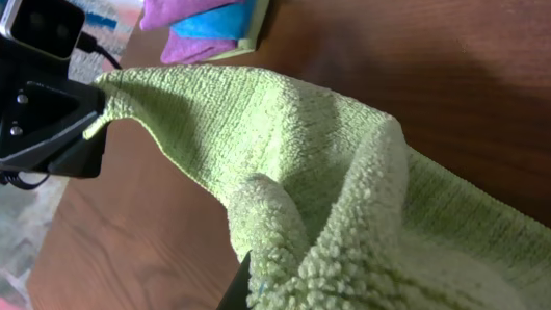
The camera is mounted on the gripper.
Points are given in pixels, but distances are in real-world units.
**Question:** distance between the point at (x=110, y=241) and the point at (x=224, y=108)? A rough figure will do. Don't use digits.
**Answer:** Forty-nine centimetres.

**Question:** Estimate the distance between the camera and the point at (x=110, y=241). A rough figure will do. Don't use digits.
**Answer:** Fifty-seven centimetres.

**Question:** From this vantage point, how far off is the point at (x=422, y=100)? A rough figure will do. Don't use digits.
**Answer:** Twenty-eight centimetres.

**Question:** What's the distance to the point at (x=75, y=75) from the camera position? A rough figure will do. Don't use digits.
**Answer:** Ninety-nine centimetres.

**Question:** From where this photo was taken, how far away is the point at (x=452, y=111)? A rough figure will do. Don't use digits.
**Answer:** Twenty-six centimetres.

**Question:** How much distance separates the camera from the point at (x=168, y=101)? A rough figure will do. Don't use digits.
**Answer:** Nineteen centimetres.

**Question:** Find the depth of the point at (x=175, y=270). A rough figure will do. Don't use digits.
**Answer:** Forty-two centimetres.

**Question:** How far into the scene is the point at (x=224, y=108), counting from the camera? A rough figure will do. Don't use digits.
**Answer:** Nineteen centimetres.

